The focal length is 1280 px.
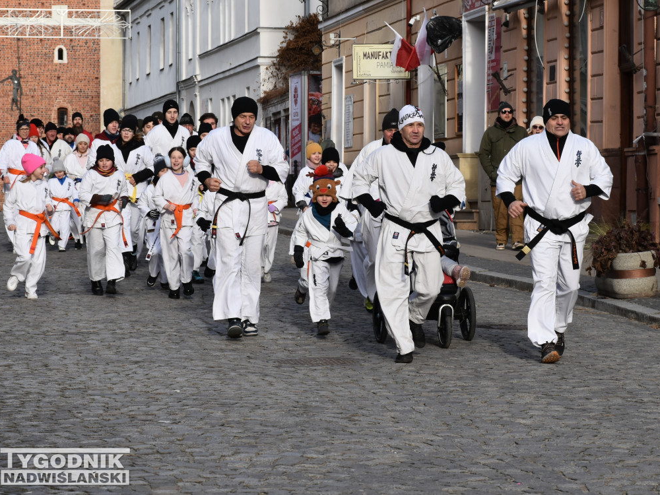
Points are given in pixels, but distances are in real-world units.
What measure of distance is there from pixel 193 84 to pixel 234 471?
148 ft

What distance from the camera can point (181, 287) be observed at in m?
15.5

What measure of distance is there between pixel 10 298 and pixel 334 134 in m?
20.6

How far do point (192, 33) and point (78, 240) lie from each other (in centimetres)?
2963

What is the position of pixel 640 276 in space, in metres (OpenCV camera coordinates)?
(3.18, 0.29, 13.08)

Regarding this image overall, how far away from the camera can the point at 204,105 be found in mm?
49188

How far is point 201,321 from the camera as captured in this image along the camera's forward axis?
12.2m

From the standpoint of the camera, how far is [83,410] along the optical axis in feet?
24.8

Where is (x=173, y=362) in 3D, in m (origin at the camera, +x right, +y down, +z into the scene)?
(-1.17, 0.86, 9.55)

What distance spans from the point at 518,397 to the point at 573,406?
0.44 meters

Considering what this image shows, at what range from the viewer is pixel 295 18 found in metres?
40.7

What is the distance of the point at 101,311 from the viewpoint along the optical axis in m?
13.0

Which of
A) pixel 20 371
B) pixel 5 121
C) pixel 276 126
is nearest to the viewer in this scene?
pixel 20 371

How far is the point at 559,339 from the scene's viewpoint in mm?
9672

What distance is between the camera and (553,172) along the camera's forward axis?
949cm

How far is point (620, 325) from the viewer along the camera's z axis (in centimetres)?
1184

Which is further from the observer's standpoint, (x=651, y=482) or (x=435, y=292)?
(x=435, y=292)

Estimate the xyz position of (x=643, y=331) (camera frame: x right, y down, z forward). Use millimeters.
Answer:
(2802, 751, 11383)

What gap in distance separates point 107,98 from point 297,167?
30686 mm

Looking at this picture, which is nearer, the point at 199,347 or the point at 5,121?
the point at 199,347

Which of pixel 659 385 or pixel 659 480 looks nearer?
pixel 659 480

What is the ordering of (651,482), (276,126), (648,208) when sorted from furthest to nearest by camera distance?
(276,126) > (648,208) > (651,482)

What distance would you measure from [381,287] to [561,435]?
2970 millimetres
